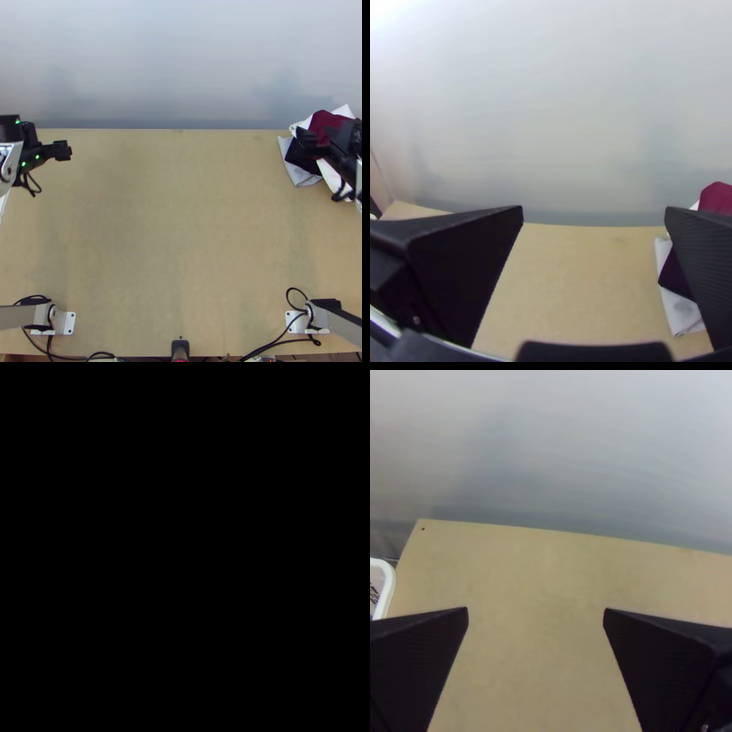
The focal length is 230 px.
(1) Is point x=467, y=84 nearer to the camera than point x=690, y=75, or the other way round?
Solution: point x=690, y=75
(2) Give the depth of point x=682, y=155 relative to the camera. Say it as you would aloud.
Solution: forty-seven centimetres
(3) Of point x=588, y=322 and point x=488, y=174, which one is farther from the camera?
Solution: point x=488, y=174
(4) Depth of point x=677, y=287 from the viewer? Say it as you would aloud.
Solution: twenty-nine centimetres
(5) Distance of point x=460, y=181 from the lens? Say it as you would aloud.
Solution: seventy-eight centimetres
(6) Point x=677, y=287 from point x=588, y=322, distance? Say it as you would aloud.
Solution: sixteen centimetres
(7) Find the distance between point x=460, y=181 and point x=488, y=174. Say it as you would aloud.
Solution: fifteen centimetres
